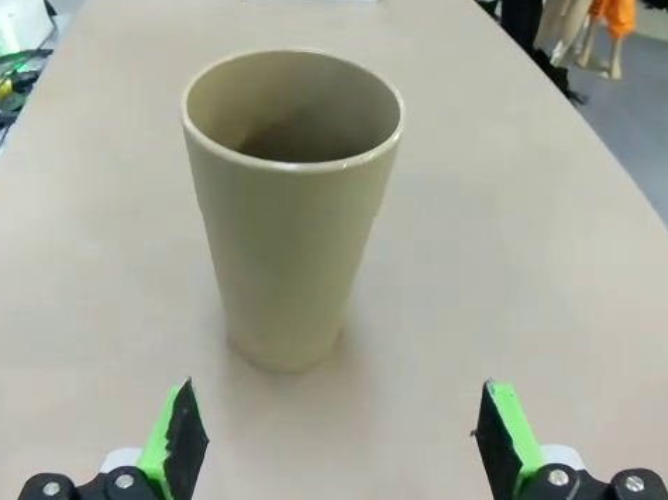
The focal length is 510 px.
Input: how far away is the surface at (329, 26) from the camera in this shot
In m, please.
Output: 0.591 m.
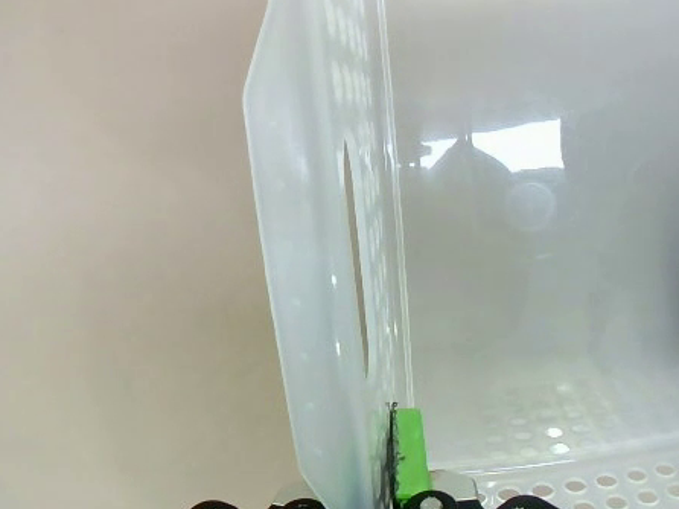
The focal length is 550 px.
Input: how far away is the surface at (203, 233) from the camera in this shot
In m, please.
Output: 0.214 m.
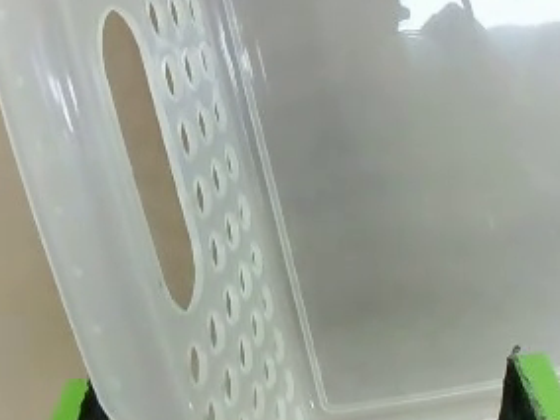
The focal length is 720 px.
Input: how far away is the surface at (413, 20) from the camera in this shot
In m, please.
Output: 0.159 m.
